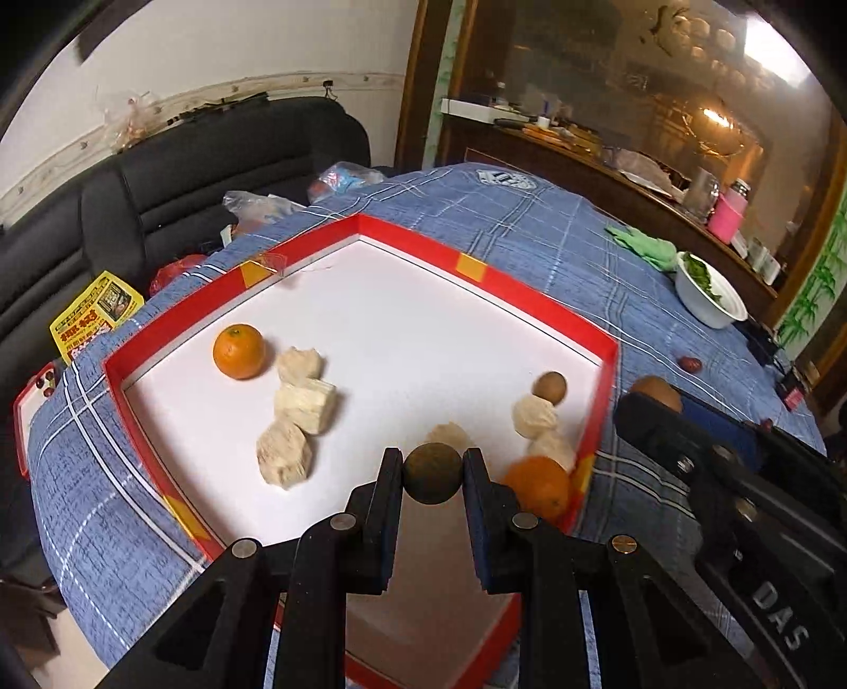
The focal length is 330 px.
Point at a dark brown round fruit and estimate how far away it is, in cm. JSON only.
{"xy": [433, 465], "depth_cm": 10.9}
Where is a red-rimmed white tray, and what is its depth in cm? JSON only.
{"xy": [424, 336], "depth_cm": 22.3}
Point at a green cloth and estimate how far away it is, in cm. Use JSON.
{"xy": [660, 252], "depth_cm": 44.0}
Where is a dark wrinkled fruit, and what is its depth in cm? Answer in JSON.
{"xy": [689, 364], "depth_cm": 25.8}
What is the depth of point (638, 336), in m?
0.280
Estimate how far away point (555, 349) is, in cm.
23.9
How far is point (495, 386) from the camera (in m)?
0.204
